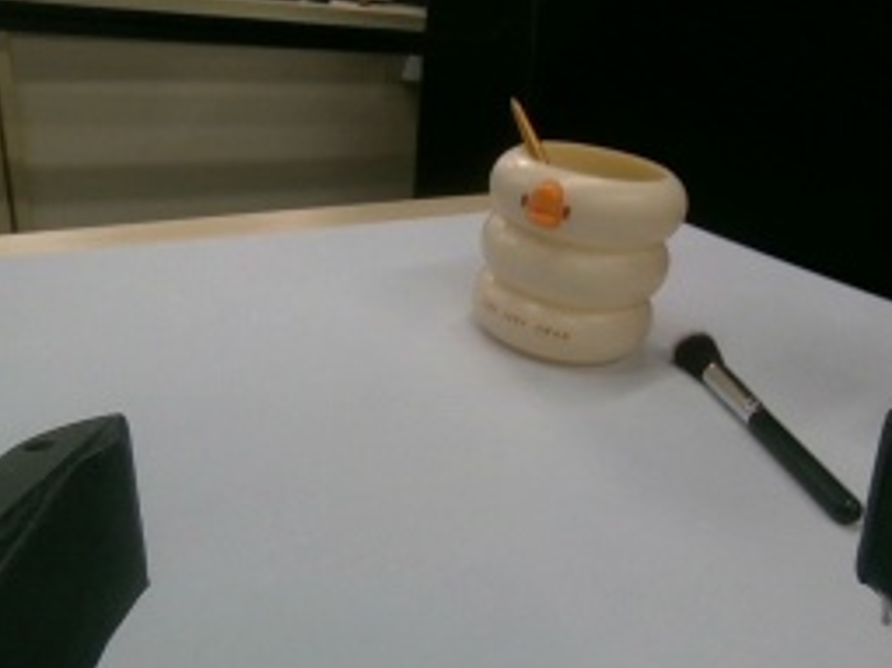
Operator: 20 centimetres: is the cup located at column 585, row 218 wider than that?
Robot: no
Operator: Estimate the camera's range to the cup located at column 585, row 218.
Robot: 0.36 metres
